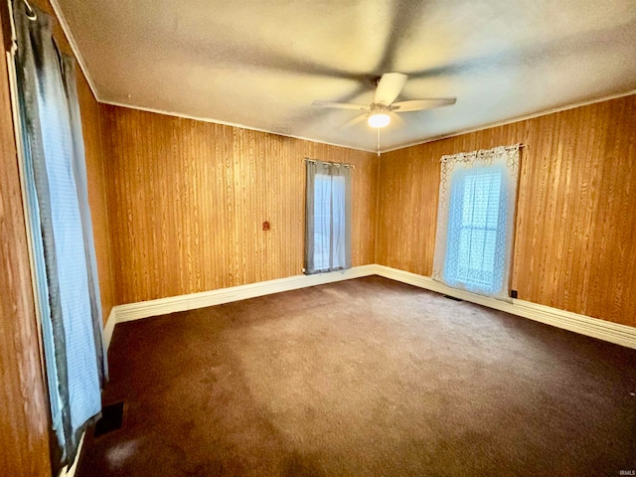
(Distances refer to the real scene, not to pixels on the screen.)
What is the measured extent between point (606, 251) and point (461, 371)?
2.07 metres

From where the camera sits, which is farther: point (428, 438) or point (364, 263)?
point (364, 263)

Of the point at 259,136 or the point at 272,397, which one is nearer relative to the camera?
the point at 272,397

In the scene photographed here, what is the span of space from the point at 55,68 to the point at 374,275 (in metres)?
4.74

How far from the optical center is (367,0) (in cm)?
136

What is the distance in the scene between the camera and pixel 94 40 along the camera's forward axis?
67.3 inches

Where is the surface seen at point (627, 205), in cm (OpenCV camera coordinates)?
(298, -32, 244)

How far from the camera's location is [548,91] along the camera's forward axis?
2406mm

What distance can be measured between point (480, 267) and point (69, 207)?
411 cm

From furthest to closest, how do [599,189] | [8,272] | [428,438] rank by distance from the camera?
[599,189] → [428,438] → [8,272]

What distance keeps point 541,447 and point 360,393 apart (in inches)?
39.5

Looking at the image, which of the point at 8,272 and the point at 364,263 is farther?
the point at 364,263

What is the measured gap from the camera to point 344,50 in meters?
1.78

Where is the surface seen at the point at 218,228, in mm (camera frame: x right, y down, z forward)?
(-1358, -142, 3453)

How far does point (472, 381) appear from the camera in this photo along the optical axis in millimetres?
1920

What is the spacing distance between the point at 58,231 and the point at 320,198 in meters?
3.40

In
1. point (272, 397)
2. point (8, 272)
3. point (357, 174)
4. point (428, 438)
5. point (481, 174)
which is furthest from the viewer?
point (357, 174)

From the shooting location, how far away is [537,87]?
233cm

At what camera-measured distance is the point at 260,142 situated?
3.66 metres

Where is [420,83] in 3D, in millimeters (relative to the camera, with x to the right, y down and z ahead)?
(912, -1369, 2250)

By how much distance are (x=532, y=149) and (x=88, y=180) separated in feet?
14.9

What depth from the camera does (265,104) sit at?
9.06 ft

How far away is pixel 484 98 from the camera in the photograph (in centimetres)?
259
